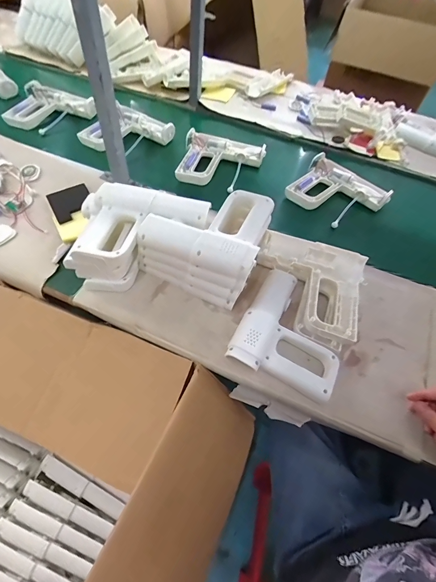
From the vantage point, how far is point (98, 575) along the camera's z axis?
39.8 centimetres

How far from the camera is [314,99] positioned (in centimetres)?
101.1

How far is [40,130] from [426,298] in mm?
1090

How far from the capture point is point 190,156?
79.6 cm

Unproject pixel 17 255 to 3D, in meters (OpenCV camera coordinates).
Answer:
(-0.404, -0.071, 0.604)

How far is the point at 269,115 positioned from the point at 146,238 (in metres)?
0.698

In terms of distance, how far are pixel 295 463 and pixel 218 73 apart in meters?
1.201

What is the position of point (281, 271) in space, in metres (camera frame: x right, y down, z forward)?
(0.127, -0.040, 0.602)

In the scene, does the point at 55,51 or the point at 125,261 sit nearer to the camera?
the point at 125,261

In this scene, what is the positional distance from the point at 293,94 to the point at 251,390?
102.2cm

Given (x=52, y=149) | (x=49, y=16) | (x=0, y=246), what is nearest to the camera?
(x=0, y=246)

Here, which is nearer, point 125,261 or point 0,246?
point 125,261

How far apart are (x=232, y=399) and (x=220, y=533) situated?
212 mm

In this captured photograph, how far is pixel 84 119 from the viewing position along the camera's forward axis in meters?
0.909

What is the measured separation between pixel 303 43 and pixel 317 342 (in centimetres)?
147.8

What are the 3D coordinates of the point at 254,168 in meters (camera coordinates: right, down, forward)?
(0.104, -0.345, 0.846)

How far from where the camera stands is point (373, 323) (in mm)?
581

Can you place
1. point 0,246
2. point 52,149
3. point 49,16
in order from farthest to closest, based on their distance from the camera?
point 49,16
point 52,149
point 0,246

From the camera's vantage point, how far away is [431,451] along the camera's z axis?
0.461 metres

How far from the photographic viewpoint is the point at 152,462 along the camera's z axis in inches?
19.12

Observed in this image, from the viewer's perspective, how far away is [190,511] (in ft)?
1.605

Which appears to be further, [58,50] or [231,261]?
[58,50]

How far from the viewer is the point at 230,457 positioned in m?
0.546
